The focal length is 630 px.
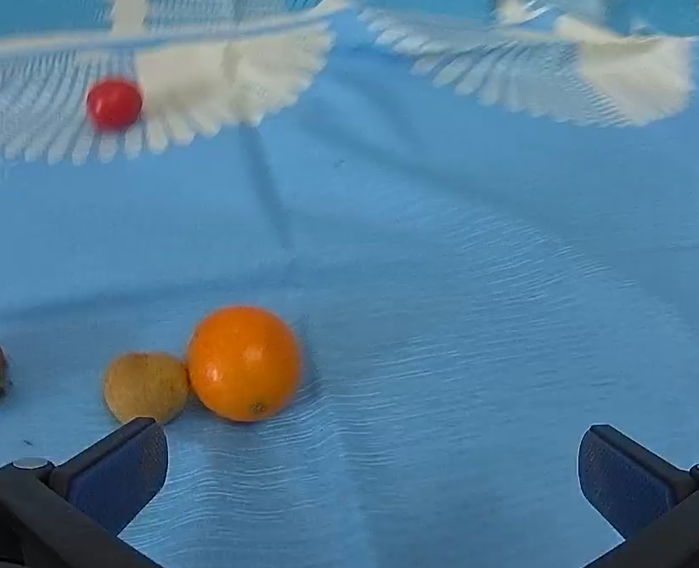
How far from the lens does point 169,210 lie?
0.269m

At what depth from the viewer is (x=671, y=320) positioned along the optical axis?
0.237m

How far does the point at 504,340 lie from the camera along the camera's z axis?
0.227 meters

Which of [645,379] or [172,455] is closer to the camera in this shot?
[172,455]

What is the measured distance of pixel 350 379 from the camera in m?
0.211

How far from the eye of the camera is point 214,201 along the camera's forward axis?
275 millimetres

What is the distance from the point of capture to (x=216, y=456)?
186mm

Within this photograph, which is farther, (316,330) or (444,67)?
(444,67)

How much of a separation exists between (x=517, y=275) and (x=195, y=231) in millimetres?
134

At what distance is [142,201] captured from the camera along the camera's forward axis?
0.274 meters

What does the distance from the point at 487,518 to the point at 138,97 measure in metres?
0.266

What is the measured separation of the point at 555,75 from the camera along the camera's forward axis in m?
0.398

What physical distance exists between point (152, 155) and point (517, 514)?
0.765 feet

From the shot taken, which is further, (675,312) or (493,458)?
(675,312)

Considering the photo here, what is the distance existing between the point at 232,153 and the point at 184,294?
97mm

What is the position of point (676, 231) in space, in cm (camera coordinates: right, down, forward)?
(16.3, -2.6, 28.7)

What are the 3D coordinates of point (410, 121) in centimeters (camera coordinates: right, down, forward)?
(3.3, -8.8, 33.7)

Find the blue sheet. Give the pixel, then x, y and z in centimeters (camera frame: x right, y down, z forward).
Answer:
(465, 261), at (4.7, -0.9, 25.8)
